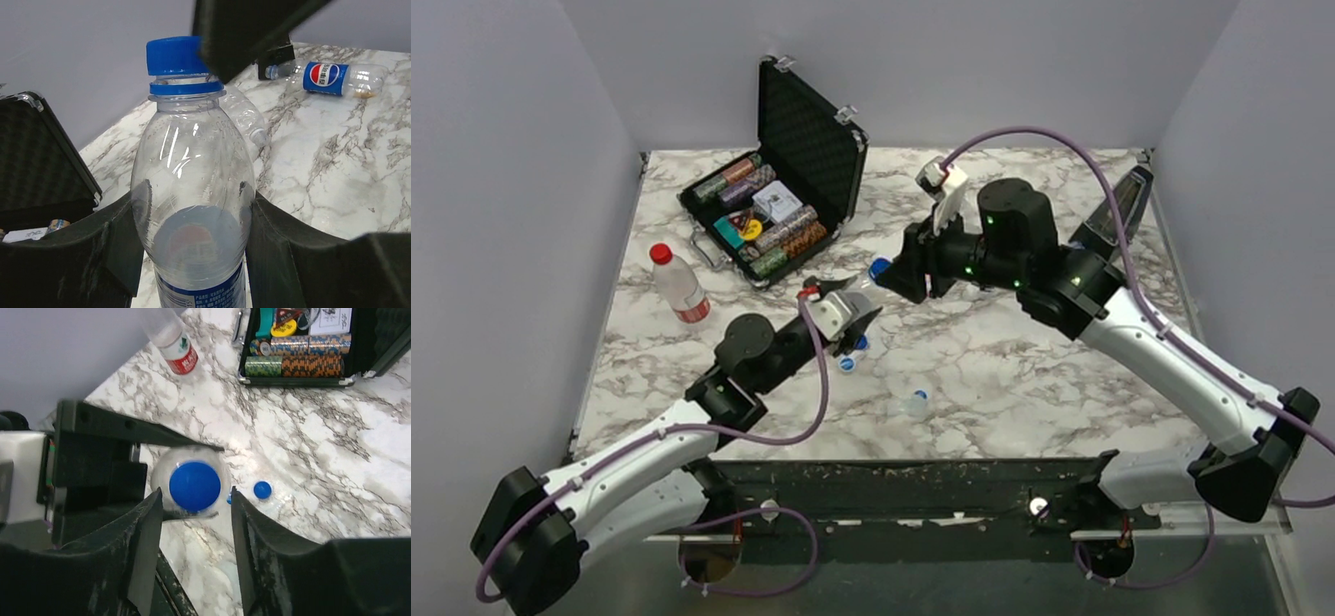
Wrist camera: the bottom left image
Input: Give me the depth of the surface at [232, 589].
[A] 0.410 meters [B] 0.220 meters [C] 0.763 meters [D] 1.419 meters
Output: A
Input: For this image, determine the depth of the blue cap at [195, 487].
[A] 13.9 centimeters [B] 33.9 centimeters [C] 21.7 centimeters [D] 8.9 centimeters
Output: A
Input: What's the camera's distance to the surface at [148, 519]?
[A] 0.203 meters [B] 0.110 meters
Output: B
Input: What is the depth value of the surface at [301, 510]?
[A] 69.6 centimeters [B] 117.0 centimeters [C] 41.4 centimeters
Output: C
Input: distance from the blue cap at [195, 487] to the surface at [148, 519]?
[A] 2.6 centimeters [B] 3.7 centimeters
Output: B
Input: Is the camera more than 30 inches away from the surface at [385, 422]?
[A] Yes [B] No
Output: B
